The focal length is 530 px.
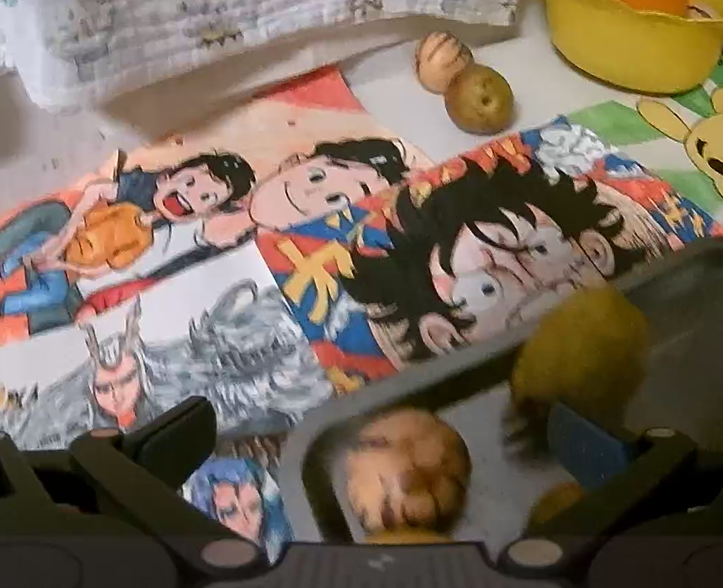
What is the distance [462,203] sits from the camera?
0.329 meters

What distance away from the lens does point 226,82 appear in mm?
377

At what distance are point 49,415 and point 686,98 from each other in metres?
0.564

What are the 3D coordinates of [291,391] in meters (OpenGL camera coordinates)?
(-0.036, -0.049, -0.260)

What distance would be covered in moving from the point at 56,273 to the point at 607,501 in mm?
364

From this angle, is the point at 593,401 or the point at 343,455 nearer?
the point at 593,401

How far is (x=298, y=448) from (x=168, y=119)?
0.957ft

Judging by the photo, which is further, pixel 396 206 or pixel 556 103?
pixel 556 103

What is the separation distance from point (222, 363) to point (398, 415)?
11.3 cm

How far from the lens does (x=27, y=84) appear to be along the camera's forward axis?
0.868 feet

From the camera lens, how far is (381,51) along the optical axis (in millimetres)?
432

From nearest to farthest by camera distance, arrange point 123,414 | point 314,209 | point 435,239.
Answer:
point 123,414, point 435,239, point 314,209

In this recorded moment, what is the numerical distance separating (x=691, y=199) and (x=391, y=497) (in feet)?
0.957

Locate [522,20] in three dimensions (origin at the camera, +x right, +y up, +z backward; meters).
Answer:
(0.167, 0.287, -0.474)

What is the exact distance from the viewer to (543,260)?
292 mm

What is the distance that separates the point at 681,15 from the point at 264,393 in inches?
17.78

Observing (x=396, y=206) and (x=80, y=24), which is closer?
(x=80, y=24)

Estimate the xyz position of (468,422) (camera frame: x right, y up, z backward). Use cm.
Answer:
(5.0, -6.1, -23.6)

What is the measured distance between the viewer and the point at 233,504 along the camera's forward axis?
218mm

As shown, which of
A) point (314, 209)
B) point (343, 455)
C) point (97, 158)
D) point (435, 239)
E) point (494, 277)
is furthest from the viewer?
point (97, 158)

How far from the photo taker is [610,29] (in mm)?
348

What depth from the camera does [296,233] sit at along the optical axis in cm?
32.8

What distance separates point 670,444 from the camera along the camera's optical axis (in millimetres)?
92
